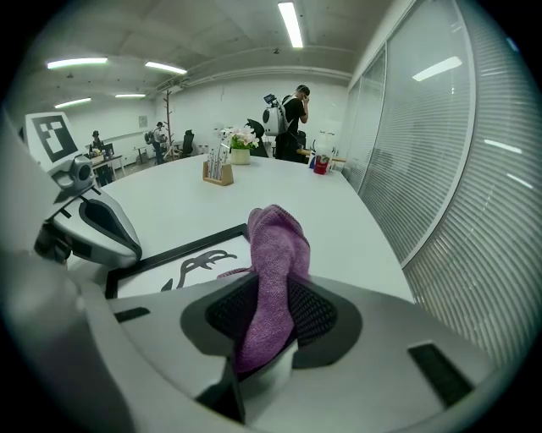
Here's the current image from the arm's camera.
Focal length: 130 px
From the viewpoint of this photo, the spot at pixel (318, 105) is 2712 mm away.
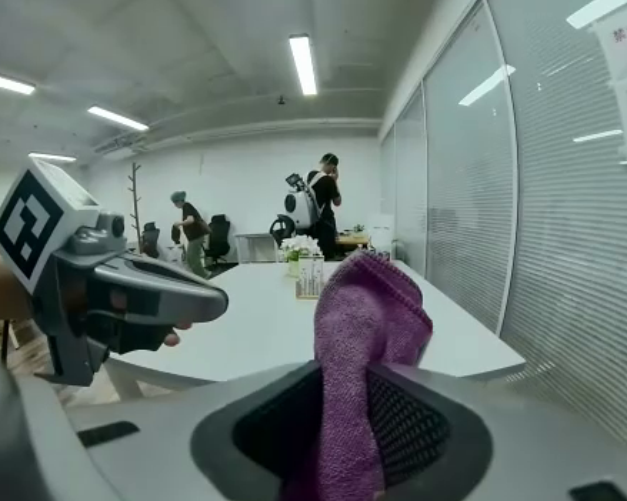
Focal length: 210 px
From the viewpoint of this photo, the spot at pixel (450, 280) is 1459 mm away.
